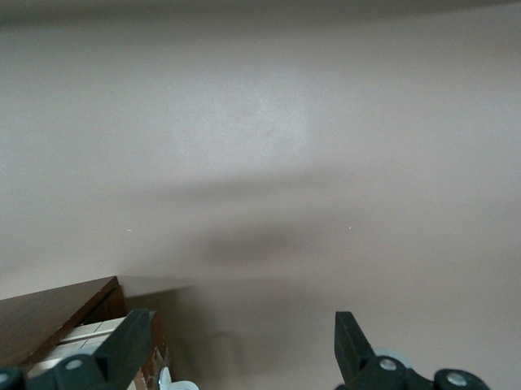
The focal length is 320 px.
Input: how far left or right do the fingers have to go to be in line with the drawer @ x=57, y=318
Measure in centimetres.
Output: Maybe 23.1 centimetres left.
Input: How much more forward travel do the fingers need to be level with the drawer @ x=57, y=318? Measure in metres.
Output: Roughly 0.193 metres ahead of the tips.
